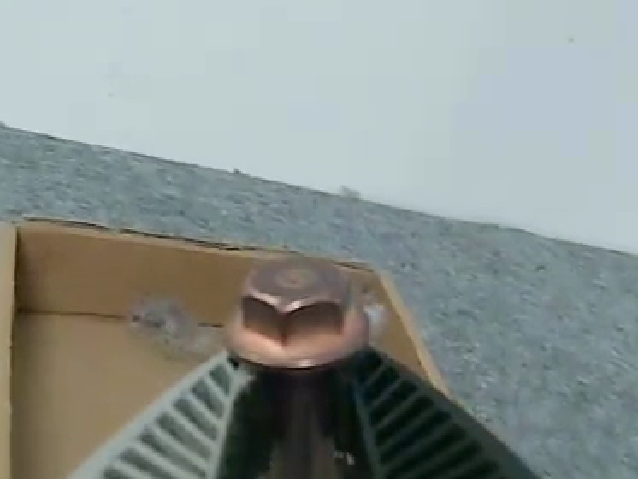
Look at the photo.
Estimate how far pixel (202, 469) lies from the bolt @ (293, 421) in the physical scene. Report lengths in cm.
Around 2.1 centimetres, point to point.
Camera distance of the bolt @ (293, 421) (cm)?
Depth: 11.5 centimetres.
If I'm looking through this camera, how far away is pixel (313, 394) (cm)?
11.3 centimetres or so.
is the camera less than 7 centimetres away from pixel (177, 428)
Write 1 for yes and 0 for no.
0
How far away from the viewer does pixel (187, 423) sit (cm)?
The depth is 10.5 centimetres.
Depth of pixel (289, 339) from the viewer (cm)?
It's roughly 11.1 centimetres from the lens.
